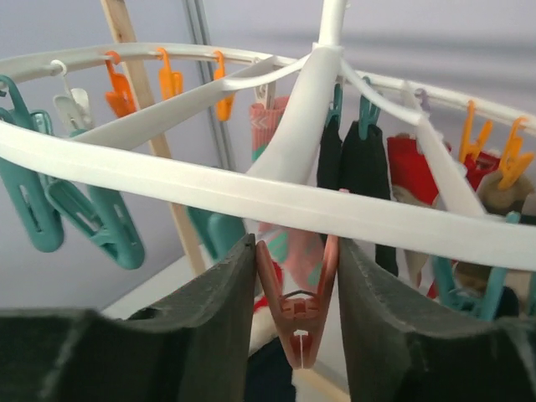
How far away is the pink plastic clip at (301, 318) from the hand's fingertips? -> It measures 3.0 centimetres.
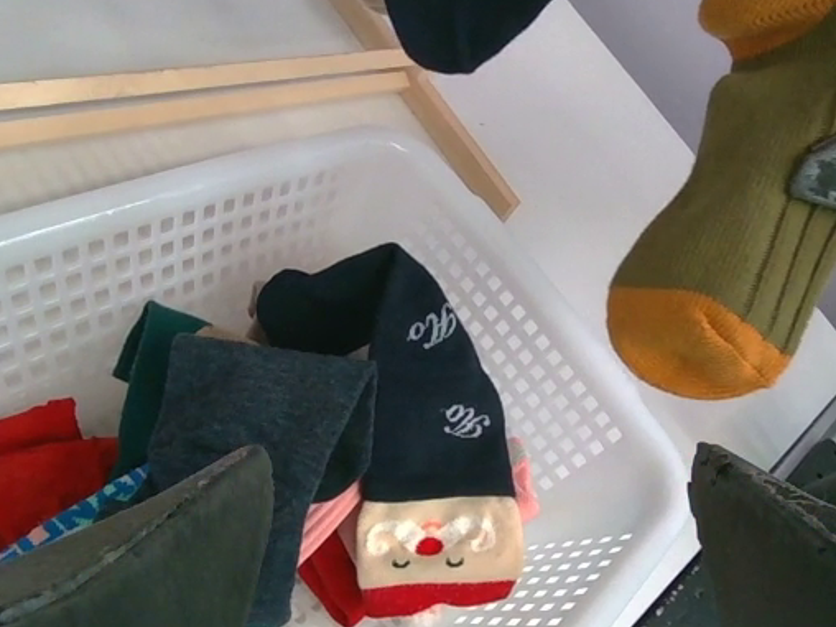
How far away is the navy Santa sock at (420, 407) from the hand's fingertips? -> It measures 17.8 centimetres.
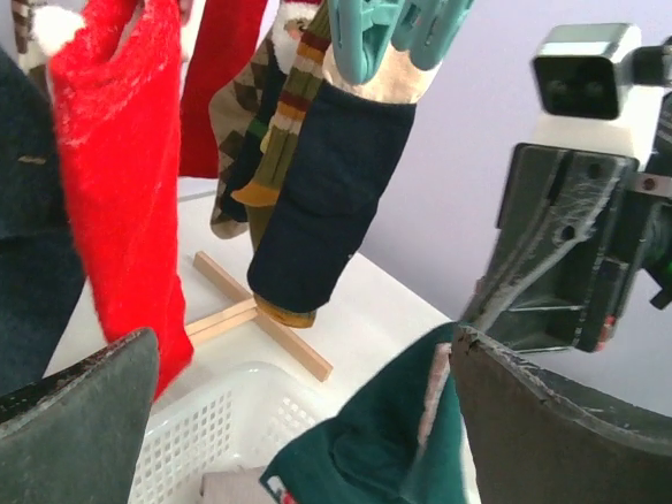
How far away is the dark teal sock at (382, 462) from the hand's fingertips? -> It measures 11.5 centimetres.
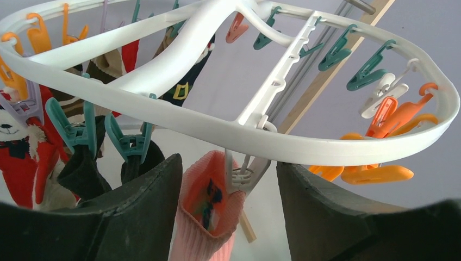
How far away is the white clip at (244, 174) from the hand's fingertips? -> It measures 1.4 centimetres.
